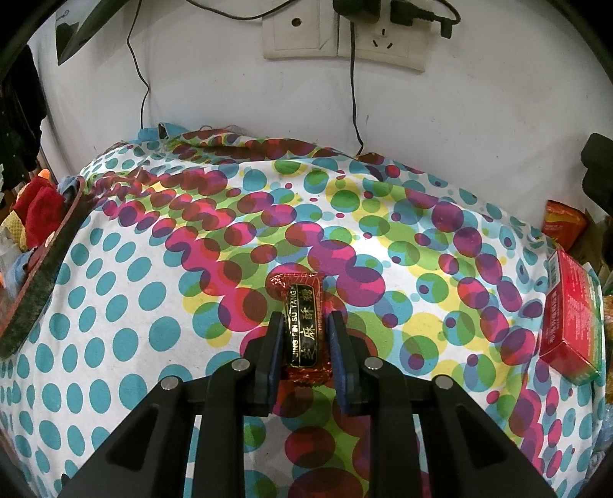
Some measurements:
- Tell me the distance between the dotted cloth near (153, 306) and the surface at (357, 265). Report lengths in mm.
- 144 millimeters
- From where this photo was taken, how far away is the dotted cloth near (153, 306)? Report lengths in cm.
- 13.7 centimeters
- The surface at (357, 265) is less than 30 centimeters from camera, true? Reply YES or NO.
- YES
